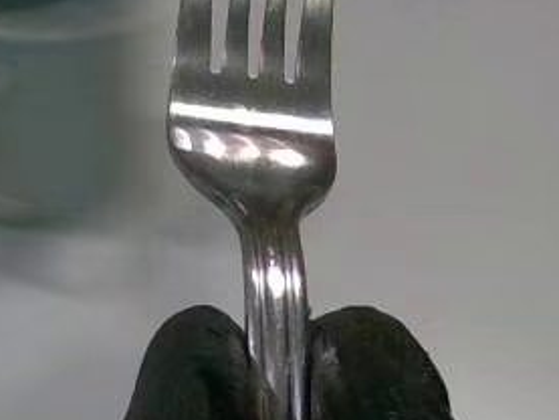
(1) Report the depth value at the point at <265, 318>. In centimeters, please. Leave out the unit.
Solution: 9.8
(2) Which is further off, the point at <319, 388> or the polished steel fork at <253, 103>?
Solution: polished steel fork at <253, 103>
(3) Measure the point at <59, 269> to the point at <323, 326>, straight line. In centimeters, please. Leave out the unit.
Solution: 20.7
